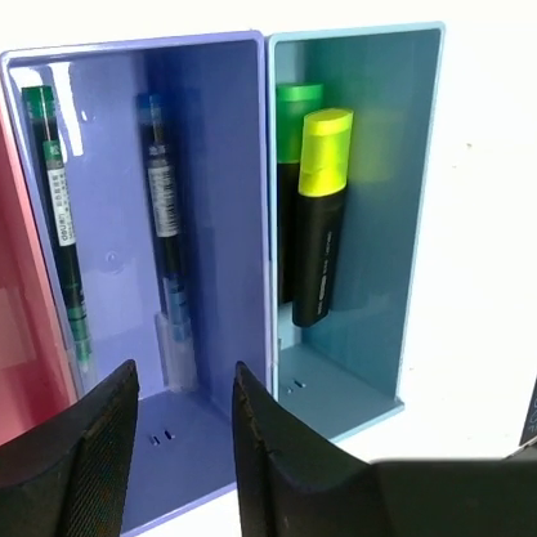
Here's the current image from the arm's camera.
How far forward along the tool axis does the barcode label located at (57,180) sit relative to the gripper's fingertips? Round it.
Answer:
Roughly 0.08 m.
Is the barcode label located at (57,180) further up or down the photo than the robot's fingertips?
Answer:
Up.
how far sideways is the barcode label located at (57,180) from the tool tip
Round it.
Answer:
0.05 m left.
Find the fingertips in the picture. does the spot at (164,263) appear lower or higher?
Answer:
Higher.
